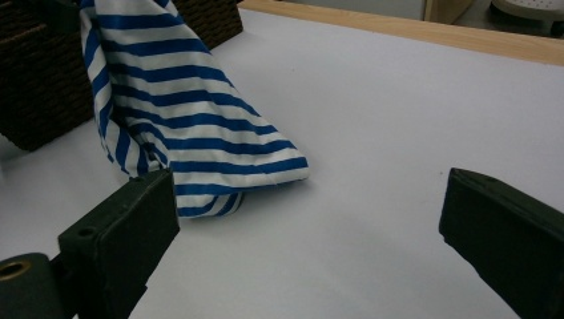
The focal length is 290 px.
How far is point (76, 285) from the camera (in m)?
0.060
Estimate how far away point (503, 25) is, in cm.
146.9
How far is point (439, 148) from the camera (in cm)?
25.1
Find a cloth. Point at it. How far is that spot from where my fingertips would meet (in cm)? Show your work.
Where the fingertips would meet: pixel (304, 176), depth: about 11.2 cm
Cloth: pixel (192, 125), depth: about 23.4 cm
Ahead = object depth - fingertip depth = 23.4 - 11.2 = 12.2 cm
Right of the fingertips: about -8.1 cm
Down from the fingertips: about -3.4 cm
Straight-line distance = sqrt(ahead^2 + right^2 + down^2) = sqrt(12.2^2 + (-8.1)^2 + (-3.4)^2) = 15.0 cm
